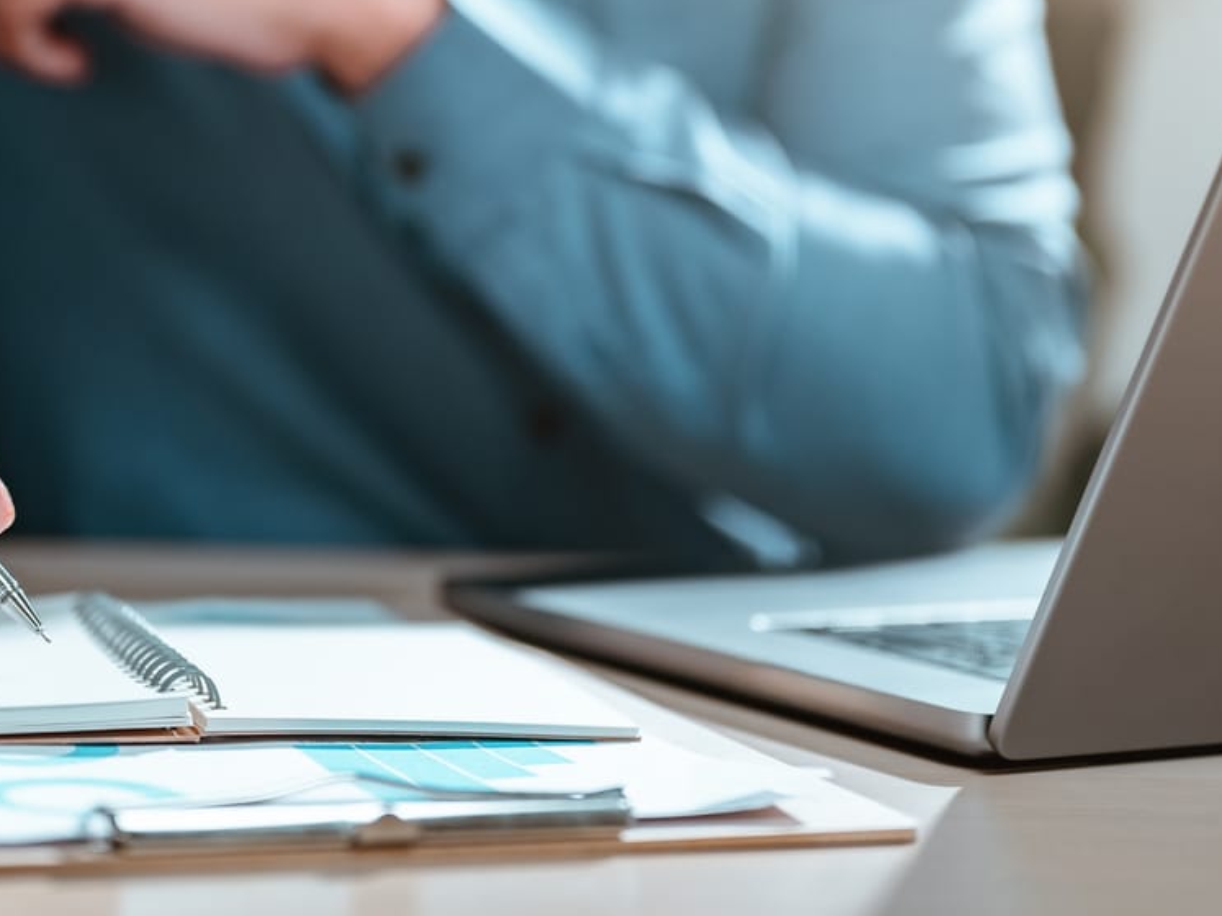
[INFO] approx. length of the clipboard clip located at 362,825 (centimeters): 12.3
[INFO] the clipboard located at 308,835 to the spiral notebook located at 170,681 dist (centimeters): 12.1
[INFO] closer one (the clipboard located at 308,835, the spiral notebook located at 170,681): clipboard
